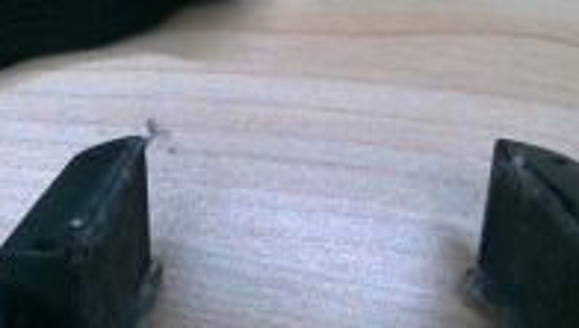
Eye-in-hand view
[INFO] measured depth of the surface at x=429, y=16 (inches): 5.3
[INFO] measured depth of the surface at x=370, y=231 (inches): 4.3
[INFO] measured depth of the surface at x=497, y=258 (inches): 3.6
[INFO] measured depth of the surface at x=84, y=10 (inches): 5.2
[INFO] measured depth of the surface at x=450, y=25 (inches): 5.2
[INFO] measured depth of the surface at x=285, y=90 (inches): 4.9
